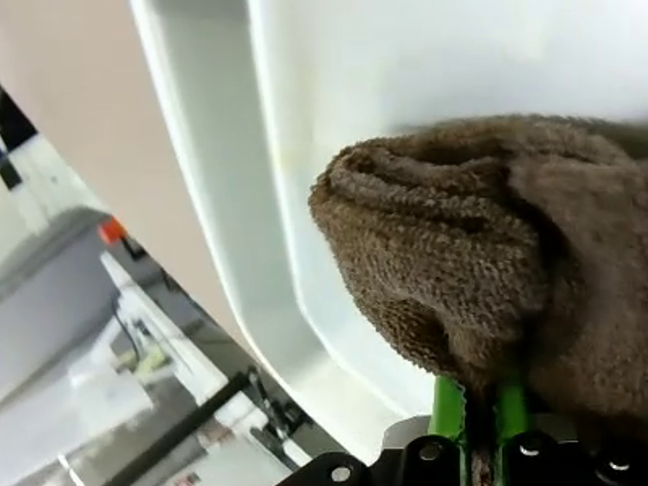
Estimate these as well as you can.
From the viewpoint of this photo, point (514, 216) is 10.2 cm away.
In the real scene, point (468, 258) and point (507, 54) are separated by 3.7 cm, point to point.
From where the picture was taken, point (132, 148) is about 31.2 cm away.
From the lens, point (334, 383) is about 27.1 cm away.
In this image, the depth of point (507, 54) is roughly 9.4 cm.
